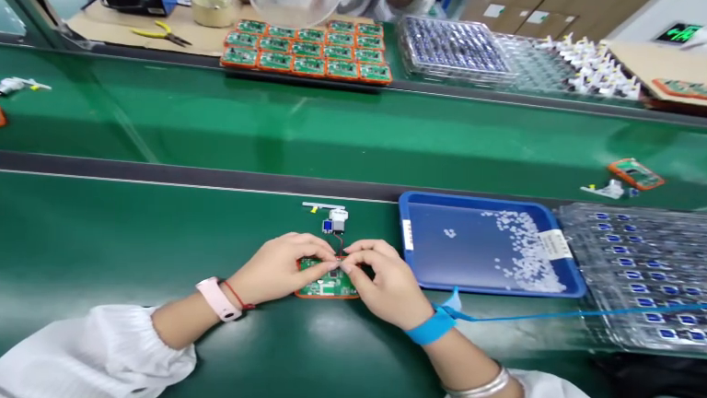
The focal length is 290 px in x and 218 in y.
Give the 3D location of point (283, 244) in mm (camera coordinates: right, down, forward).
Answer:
(-70, 59, 273)

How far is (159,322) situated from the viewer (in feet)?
0.678

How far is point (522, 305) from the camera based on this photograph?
36.6 cm

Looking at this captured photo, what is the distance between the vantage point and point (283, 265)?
0.263 m

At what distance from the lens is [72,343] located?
18.0cm

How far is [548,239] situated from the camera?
432 mm

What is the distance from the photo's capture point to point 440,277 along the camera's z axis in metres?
0.355

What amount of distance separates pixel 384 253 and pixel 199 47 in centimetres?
60.4

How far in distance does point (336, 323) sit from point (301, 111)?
2.133 ft

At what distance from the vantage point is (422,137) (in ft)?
1.835

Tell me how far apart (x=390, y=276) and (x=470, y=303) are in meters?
0.142

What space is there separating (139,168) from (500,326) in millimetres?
528

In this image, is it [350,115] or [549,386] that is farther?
[350,115]

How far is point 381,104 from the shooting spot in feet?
2.013

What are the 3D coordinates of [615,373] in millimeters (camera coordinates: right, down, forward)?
(275, 248, 330)

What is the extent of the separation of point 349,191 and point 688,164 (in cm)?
289.2

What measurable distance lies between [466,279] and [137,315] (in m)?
0.354

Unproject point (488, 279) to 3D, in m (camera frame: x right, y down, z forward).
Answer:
(0.164, 0.133, 0.374)

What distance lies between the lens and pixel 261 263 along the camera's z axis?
26.1 centimetres
